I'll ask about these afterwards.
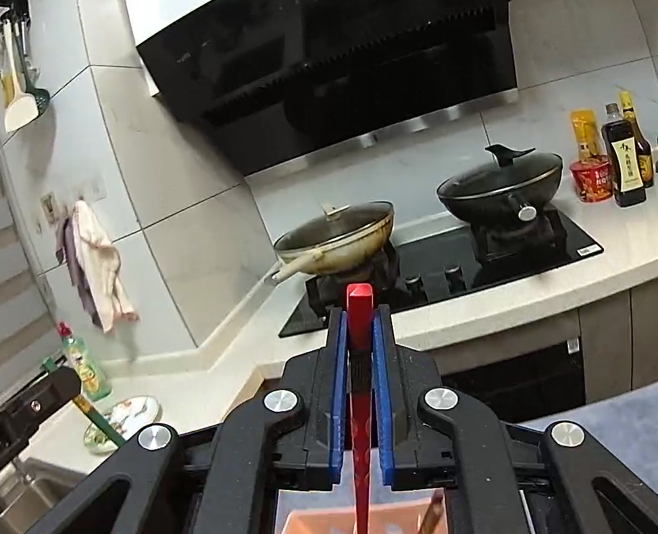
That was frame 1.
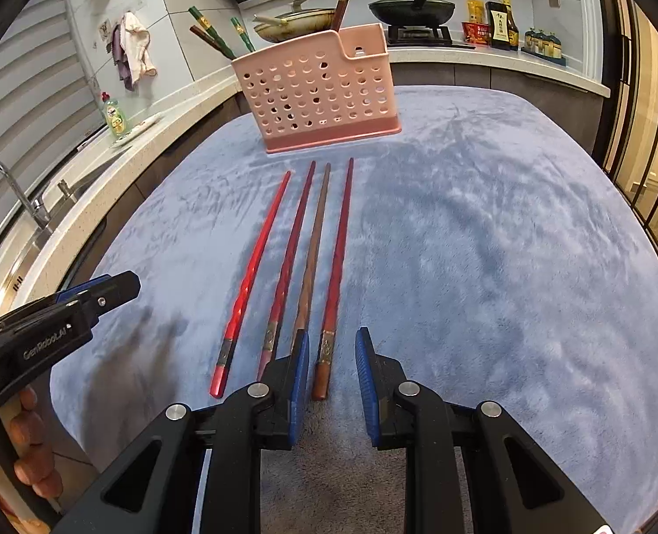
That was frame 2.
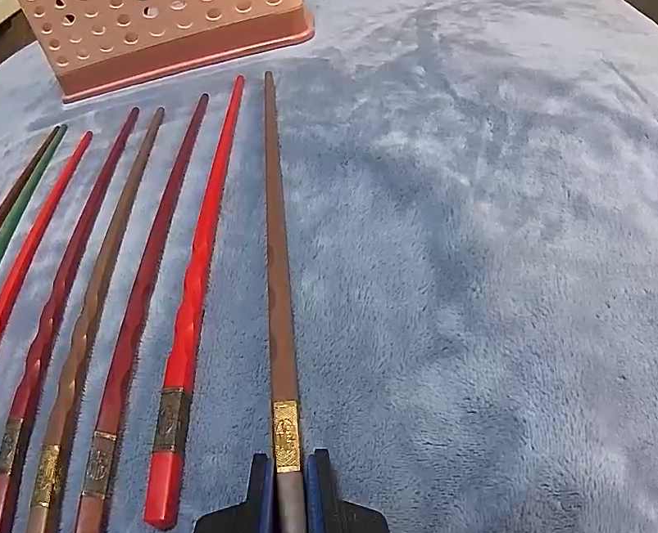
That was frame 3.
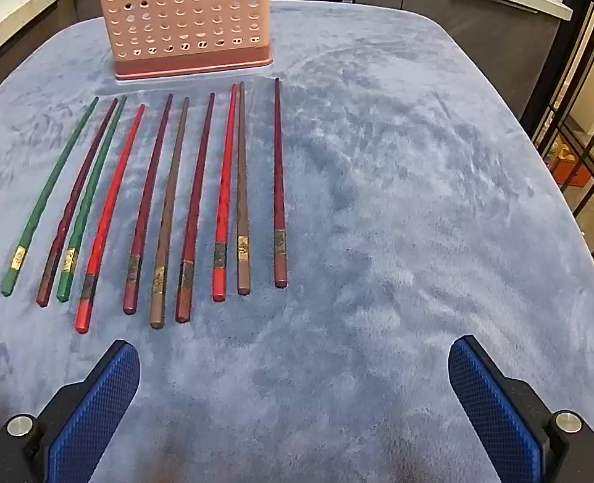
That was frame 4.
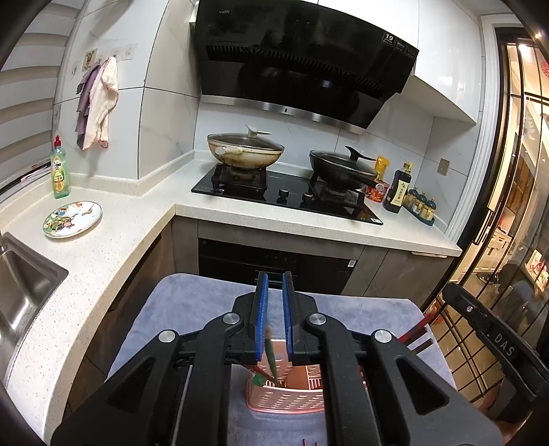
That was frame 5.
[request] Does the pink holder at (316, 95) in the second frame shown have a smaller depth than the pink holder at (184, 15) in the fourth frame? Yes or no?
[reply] yes
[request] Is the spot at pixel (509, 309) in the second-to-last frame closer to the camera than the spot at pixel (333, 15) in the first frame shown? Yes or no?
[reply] yes
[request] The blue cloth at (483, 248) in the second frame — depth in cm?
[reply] 16.6 cm
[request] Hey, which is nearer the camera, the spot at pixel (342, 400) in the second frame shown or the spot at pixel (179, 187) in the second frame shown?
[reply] the spot at pixel (342, 400) in the second frame shown
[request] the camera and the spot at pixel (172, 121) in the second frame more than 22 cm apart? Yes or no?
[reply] yes
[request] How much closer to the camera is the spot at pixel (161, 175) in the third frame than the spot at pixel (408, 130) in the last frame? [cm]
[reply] 84.3 cm
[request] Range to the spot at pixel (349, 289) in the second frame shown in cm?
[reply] 17.5 cm
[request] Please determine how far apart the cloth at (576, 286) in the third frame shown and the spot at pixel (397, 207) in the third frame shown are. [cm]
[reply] 6.8 cm
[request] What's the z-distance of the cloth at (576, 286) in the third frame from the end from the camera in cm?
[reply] 14.5 cm
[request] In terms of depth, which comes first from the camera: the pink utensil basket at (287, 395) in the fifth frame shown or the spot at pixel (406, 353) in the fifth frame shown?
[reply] the spot at pixel (406, 353) in the fifth frame shown
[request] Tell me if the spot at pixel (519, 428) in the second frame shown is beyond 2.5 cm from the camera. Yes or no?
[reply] yes
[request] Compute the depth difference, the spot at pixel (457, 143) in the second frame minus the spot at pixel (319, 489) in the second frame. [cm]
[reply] 16.3 cm
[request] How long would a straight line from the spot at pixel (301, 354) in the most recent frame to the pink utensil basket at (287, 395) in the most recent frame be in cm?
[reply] 18.1 cm
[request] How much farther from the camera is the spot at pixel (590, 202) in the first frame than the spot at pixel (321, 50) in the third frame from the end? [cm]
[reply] 68.3 cm
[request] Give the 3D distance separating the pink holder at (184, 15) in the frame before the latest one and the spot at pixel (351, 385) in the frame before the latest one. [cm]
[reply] 36.9 cm
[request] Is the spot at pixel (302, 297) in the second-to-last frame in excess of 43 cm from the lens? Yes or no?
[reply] no
